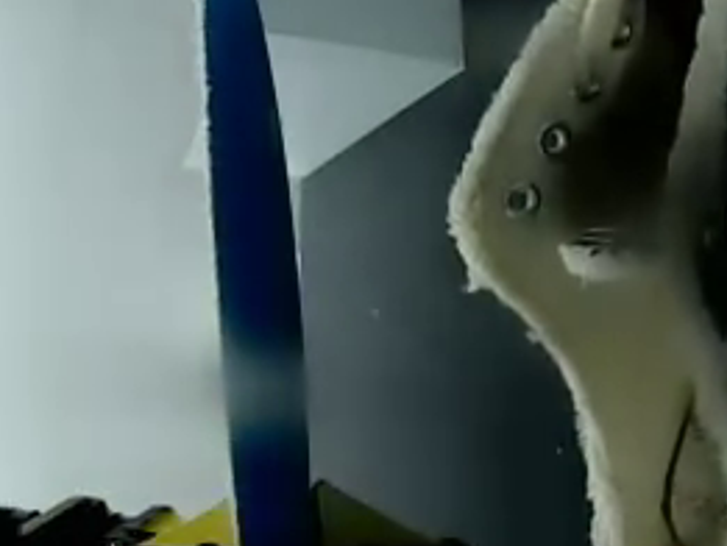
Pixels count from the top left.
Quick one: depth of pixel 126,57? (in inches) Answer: Estimated at 56.6in.
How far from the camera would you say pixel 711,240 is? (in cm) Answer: Estimated at 8.3cm.
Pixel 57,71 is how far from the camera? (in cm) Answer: The depth is 137.1cm.
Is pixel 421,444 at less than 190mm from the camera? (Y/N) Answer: N
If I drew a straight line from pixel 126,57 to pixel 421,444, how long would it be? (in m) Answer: Roughly 1.444m in a straight line.
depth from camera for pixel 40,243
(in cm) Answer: 136.0cm from the camera.
